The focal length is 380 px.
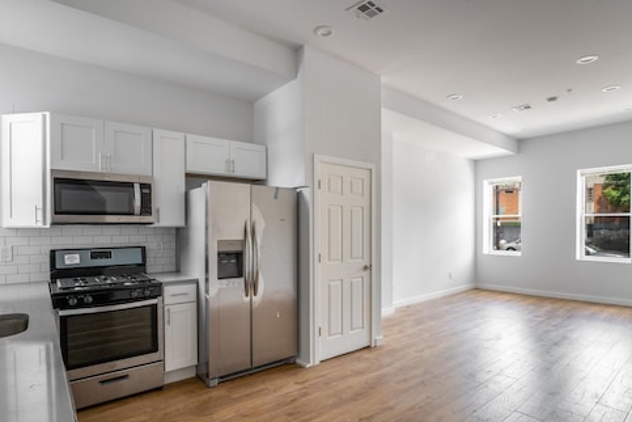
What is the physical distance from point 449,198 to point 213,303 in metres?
5.58

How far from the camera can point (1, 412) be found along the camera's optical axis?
35.6 inches

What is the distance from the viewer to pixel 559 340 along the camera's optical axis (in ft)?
14.5

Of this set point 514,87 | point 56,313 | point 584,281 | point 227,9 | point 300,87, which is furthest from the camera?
point 584,281

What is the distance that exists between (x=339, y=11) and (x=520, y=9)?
4.72ft

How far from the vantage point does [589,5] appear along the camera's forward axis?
10.1ft

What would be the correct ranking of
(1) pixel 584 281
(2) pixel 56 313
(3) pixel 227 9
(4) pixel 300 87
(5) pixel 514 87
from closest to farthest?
(2) pixel 56 313
(3) pixel 227 9
(4) pixel 300 87
(5) pixel 514 87
(1) pixel 584 281

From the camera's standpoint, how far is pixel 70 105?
11.3 ft

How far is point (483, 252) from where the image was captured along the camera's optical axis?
803 centimetres

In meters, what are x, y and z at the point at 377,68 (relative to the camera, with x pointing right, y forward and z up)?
(0.67, 4.26, 1.54)

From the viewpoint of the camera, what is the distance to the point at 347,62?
13.4 feet

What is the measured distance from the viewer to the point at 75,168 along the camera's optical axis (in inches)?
123

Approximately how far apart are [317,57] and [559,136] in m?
5.49

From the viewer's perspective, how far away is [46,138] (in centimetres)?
305

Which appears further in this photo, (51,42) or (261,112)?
(261,112)

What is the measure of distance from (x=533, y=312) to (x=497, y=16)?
451cm

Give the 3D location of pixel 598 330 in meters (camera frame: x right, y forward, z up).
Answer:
(3.63, 4.78, -1.54)

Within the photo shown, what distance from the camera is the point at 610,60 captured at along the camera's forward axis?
4054mm

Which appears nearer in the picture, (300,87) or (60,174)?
(60,174)

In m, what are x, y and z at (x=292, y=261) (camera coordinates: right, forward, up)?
(-0.23, 3.79, -0.51)

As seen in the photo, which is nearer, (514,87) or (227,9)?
(227,9)

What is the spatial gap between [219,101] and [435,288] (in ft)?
16.5

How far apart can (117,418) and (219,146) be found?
2.51m
